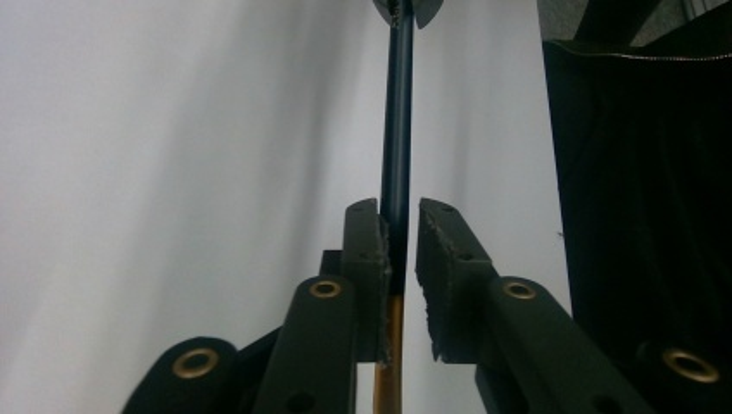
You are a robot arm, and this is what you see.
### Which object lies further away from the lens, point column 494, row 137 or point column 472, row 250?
point column 494, row 137

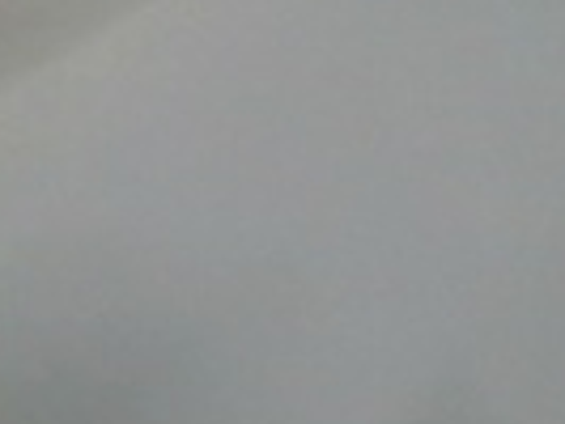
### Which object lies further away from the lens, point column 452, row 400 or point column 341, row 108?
point column 341, row 108

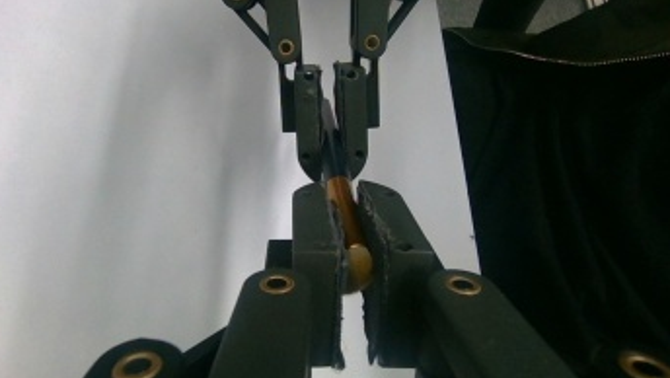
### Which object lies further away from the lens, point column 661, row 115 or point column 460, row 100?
point column 460, row 100

